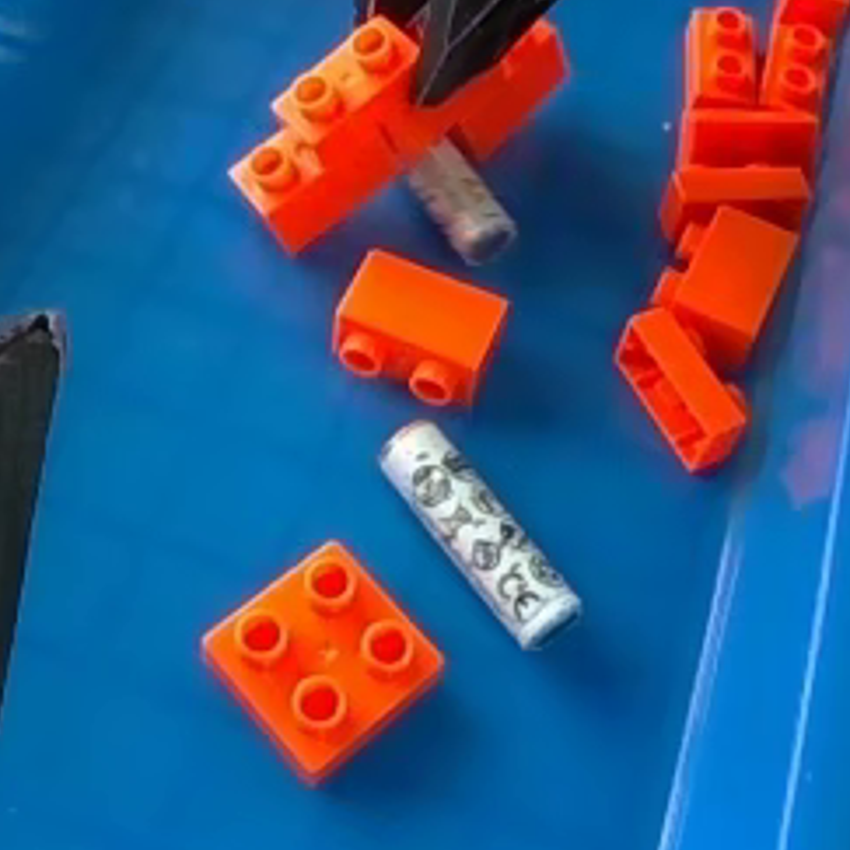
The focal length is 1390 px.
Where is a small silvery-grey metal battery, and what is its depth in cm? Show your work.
Location: (421, 463)
Opposite edges: (399, 435), (556, 631)
Size in the image = √((556 - 399)² + (631 - 435)²) = 251 px
Actual size ≈ 4.5 cm
Depth = focal length · actual size / size in the image = 1390 · 4.5 / 251 = 24.9 cm
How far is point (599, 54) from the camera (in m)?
0.33
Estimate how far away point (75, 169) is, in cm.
29.6
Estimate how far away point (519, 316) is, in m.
0.28
